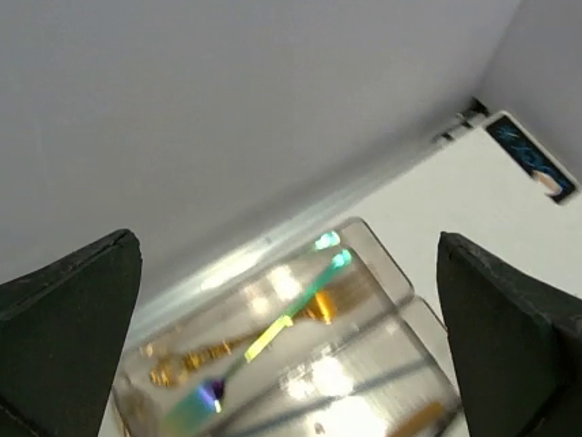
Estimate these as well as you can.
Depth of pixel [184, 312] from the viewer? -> 0.460m.
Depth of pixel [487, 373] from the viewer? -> 0.107m.
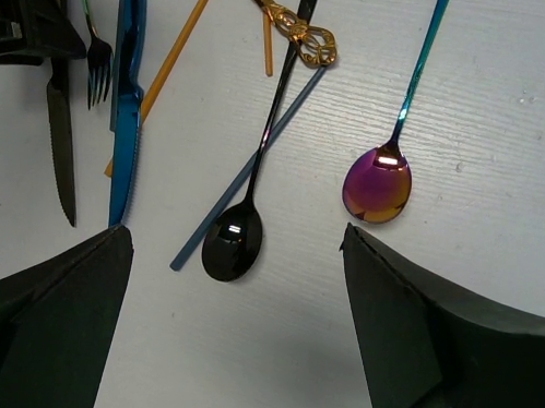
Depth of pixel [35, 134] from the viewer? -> 0.347m.
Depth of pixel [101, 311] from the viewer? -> 0.118m.
